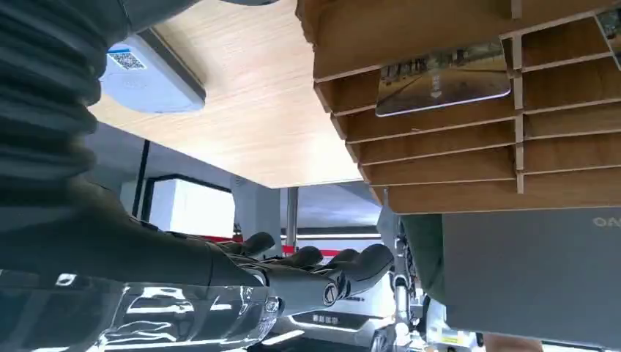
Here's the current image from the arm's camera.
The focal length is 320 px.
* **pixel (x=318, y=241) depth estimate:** 7.98 m
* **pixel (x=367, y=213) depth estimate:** 6.01 m
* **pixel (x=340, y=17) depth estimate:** 0.18 m
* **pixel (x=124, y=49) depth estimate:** 0.26 m
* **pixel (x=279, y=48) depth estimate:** 0.29 m
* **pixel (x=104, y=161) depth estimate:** 3.21 m
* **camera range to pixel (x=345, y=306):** 7.62 m
